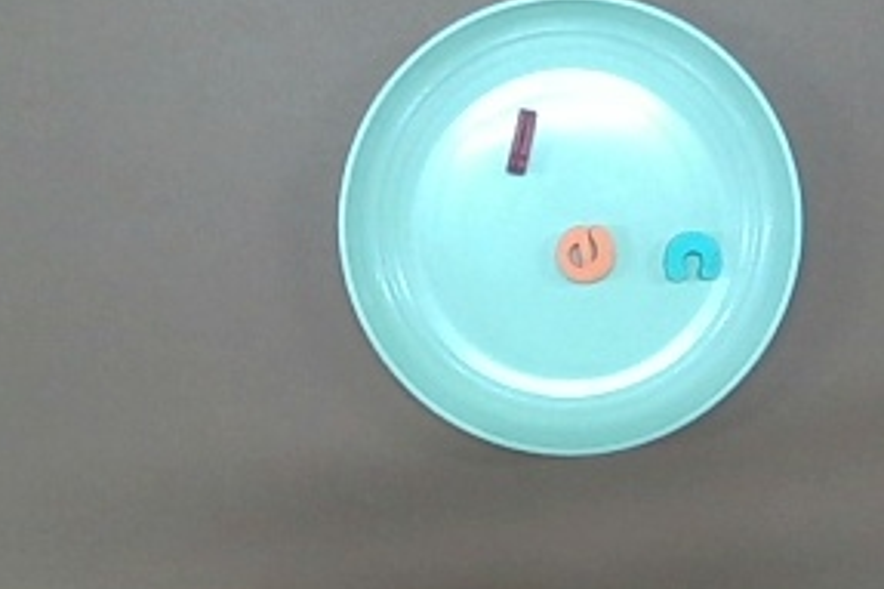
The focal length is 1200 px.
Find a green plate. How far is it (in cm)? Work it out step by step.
Position in the image: (660, 146)
Opposite edges: (340, 223), (799, 223)
Size in pixels = 799 - 340 = 459 px
Real size ≈ 19.5 cm
Distance from the camera = focal length · real size / size in pixels = 1200 · 19.5 / 459 = 51.0 cm
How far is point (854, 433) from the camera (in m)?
0.542
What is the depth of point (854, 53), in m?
0.524
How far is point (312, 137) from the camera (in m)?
0.532
